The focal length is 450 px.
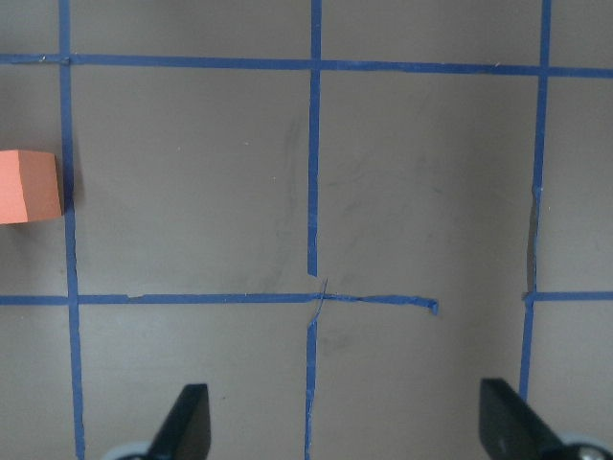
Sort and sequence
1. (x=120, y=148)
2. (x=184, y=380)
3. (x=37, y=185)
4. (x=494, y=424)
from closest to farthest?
1. (x=494, y=424)
2. (x=37, y=185)
3. (x=120, y=148)
4. (x=184, y=380)

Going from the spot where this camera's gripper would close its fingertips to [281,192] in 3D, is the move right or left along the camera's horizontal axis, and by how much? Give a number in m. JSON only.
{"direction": "left", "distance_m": 0.039}

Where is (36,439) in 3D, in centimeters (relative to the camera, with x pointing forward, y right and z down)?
(46.9, -28.8, 22.1)

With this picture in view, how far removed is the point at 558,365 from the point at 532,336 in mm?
48

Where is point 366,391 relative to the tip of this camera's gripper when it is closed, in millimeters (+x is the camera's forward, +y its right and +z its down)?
(324, 51, 116)

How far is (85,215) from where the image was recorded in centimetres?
44.5

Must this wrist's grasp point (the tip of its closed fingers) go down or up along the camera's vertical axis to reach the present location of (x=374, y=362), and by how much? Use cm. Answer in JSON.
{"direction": "down", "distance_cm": 8.4}

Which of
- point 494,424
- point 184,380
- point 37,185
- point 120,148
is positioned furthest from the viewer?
point 184,380

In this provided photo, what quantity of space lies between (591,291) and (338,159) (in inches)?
12.36

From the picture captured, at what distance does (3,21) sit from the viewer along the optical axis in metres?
0.418

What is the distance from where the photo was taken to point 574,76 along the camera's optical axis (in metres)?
0.456

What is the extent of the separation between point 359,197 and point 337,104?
96 mm

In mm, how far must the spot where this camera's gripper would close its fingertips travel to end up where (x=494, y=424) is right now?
51

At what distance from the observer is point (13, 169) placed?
0.378 meters

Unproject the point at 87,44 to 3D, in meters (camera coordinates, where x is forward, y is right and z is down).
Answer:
(0.425, -0.211, -0.179)

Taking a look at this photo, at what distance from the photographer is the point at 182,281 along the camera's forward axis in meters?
0.458

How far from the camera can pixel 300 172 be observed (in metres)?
0.451

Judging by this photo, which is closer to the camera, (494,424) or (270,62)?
(494,424)

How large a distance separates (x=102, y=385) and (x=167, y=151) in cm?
25.4

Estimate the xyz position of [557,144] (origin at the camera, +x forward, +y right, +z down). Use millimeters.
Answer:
(463, 261, -91)

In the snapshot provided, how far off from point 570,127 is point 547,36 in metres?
0.095

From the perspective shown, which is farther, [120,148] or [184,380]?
[184,380]

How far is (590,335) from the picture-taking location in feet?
1.614

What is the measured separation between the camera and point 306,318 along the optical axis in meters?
0.470

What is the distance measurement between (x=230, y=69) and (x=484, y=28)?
0.257 meters

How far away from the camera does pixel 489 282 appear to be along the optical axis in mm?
477
